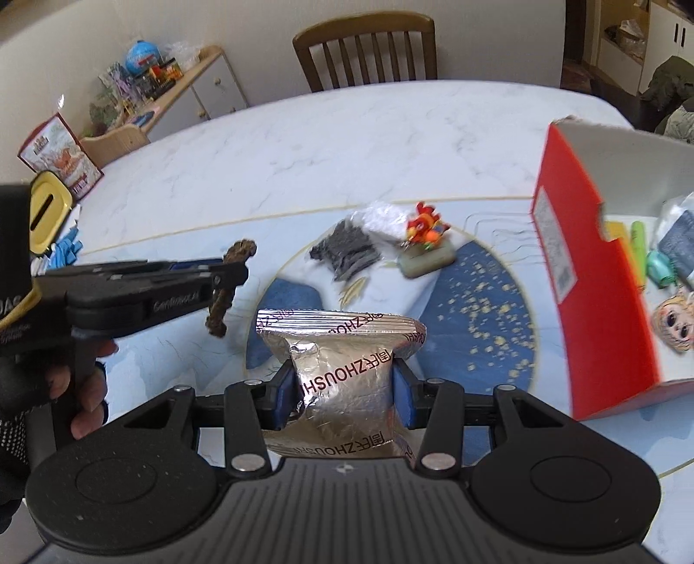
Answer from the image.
Query: how far away is point (x=90, y=345) from the camera in this shot
Use cm. Digits only.
Result: 13.5
Query: Give a pixel on the red open box, and its distance along the optical axis in cm.
Result: (x=577, y=277), 19.1 cm
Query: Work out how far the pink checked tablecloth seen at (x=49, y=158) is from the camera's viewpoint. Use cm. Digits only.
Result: Not in frame.
Query: Locate the silver foil snack packet and estimate the distance from the camera (cm).
Result: (x=342, y=373), 12.6 cm
Query: is there a sideboard here
(Y/N)
Result: Y.
